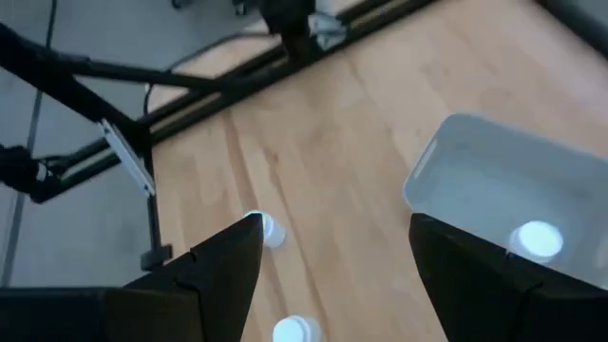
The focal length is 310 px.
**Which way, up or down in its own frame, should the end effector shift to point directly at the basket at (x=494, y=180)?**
Down.

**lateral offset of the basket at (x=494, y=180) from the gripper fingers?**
9.5 inches right.

